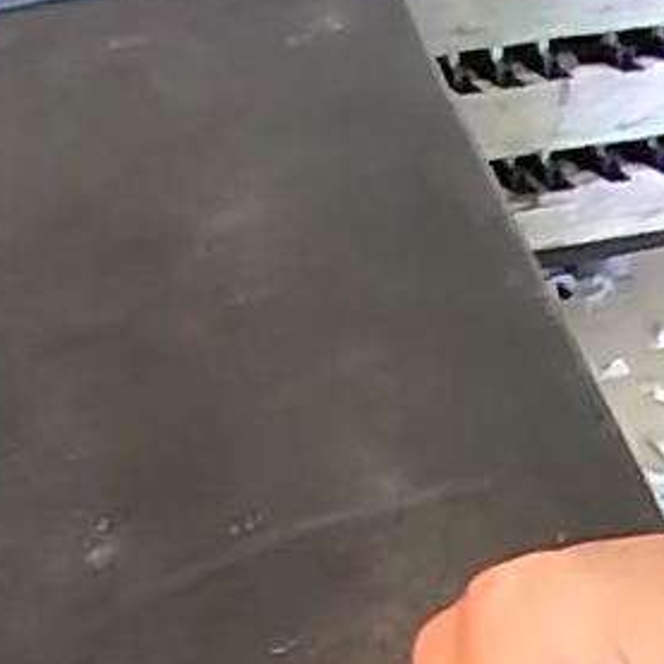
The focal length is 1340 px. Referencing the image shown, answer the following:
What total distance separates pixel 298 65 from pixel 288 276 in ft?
0.306

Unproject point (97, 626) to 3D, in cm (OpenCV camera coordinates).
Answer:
(-5.4, 6.7, 30.4)

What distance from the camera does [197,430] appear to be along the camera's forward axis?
342 mm

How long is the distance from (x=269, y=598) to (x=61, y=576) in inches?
1.93

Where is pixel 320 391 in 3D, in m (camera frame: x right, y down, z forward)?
(-0.003, 0.016, 0.353)

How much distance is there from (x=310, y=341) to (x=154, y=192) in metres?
0.075

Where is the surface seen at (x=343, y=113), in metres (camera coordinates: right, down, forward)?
(0.004, -0.069, 0.427)

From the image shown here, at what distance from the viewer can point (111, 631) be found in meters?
0.303

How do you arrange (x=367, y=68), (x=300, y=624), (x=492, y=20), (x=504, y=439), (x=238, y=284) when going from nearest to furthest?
(x=300, y=624), (x=504, y=439), (x=238, y=284), (x=367, y=68), (x=492, y=20)

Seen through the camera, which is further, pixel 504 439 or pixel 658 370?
pixel 658 370

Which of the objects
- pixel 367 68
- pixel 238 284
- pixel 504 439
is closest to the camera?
pixel 504 439

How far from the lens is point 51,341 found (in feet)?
1.189

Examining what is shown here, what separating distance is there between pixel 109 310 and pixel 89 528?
7.5 cm

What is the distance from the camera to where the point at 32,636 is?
301 millimetres

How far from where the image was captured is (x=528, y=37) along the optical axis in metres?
1.085

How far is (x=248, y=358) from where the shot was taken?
36.0 centimetres

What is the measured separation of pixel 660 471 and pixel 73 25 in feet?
2.914

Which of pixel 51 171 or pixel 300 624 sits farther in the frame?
pixel 51 171

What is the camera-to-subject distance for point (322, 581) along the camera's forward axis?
31.3 cm

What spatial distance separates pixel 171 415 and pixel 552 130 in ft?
2.779

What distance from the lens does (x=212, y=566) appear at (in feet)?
1.032

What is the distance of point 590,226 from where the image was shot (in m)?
1.226
